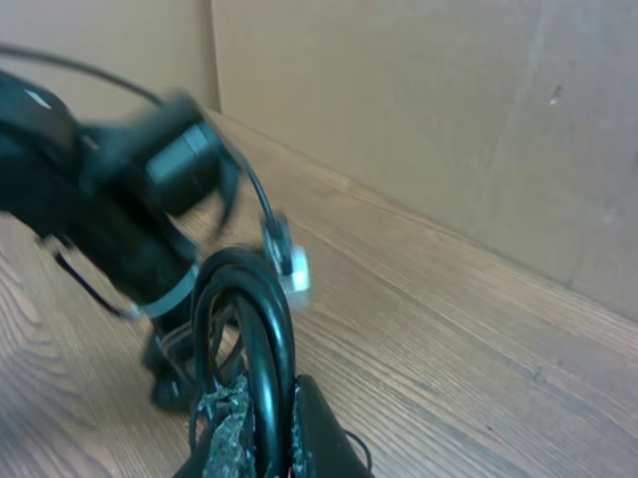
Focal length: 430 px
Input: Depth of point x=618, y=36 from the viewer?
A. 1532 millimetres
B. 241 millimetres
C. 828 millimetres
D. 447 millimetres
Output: D. 447 millimetres
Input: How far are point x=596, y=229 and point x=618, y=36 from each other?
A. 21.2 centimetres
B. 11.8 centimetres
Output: A. 21.2 centimetres
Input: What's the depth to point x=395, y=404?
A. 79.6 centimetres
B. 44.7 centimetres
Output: B. 44.7 centimetres
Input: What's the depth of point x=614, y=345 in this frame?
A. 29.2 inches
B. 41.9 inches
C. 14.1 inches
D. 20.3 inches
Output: D. 20.3 inches
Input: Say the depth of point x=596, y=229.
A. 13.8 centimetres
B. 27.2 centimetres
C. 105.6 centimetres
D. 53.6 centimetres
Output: D. 53.6 centimetres
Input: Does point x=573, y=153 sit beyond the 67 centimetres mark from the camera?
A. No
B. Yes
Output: A. No
